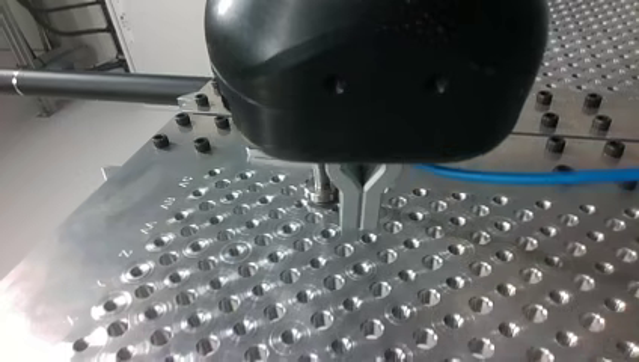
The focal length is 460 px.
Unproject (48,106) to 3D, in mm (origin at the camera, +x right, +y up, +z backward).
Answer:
(-1171, 362, -1964)

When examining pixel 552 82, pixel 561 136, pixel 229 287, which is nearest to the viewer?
pixel 229 287

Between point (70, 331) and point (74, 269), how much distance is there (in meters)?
0.038

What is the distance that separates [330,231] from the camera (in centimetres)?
22.5

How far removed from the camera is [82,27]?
1.991m

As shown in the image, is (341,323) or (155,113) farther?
(155,113)

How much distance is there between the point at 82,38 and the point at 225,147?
2.090 meters

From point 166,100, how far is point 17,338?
314mm

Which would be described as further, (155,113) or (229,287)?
(155,113)

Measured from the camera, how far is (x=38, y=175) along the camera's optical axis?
5.235 feet

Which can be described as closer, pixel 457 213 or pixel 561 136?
pixel 457 213

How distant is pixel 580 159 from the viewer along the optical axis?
257mm

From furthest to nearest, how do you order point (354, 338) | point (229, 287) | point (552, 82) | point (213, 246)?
point (552, 82) > point (213, 246) > point (229, 287) > point (354, 338)

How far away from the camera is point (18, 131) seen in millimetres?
1866

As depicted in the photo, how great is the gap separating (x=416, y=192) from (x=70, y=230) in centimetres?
18.3

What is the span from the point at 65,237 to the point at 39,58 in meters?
2.036

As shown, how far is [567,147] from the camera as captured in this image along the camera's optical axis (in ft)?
0.880

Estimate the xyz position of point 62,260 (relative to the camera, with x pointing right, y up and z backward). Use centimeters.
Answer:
(-12.6, -3.3, -22.3)

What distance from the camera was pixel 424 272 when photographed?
19.9cm

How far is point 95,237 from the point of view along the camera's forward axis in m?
0.234

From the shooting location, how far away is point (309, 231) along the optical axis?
22.5cm

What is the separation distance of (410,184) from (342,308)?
0.090 meters

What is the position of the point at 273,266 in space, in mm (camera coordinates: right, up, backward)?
(-23, -34, -209)
